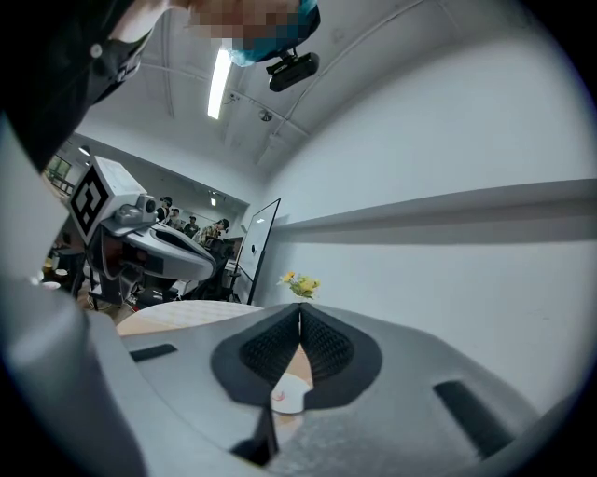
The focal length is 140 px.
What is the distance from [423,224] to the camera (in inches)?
22.04

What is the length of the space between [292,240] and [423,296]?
1.331m

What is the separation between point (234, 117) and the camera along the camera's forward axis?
207.1cm

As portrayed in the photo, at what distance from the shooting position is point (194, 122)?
7.830 ft

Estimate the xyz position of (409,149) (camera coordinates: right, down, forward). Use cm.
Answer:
(57.9, -45.5, 56.3)

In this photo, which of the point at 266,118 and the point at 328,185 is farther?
the point at 266,118

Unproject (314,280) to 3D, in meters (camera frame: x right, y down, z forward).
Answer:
(0.090, 0.263, 0.790)

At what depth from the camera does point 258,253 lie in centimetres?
143.4

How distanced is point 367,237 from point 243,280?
2.571 metres

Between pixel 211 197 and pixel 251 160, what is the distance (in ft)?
8.731

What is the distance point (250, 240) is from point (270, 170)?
229.4 cm

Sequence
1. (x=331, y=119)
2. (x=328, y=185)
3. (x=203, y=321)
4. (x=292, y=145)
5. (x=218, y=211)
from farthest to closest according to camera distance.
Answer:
(x=218, y=211), (x=292, y=145), (x=331, y=119), (x=328, y=185), (x=203, y=321)

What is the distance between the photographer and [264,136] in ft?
8.251

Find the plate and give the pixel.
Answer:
[289,396]

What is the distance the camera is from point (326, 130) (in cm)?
152.8

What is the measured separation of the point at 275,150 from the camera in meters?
2.678

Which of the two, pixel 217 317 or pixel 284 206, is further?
pixel 284 206

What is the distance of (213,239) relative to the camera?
5.166 feet
